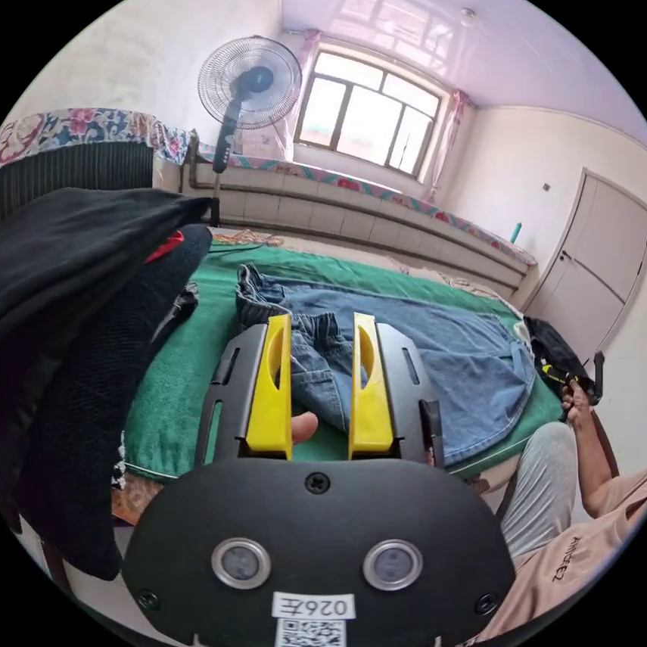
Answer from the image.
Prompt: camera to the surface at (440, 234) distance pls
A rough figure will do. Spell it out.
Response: Five feet.

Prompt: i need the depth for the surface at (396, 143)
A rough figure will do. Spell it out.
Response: Nine feet.

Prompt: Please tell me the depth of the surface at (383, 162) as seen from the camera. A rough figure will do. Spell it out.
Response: Nine feet.

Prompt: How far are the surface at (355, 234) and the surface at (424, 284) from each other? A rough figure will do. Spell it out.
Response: Three feet.

